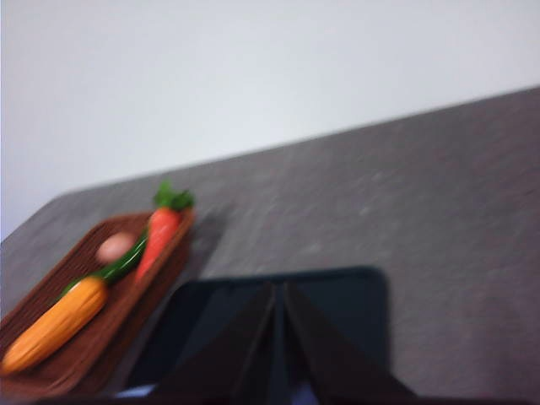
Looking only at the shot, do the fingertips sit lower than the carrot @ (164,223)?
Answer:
yes
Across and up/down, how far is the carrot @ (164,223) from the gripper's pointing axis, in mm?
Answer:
149 millimetres left / 138 millimetres down
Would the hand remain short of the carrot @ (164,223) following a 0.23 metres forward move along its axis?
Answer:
yes
